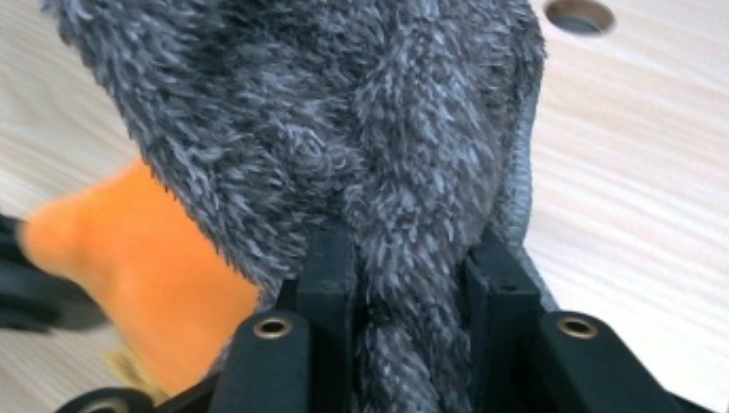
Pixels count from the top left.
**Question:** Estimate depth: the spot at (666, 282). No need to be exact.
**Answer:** approximately 219mm

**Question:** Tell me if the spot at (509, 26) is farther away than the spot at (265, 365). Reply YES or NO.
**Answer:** YES

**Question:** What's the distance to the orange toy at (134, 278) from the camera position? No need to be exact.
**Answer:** approximately 124mm

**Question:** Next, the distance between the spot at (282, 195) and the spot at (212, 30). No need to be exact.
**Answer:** approximately 36mm

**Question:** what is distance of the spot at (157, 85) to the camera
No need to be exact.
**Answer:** approximately 88mm

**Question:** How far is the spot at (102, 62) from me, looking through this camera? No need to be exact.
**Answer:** approximately 86mm

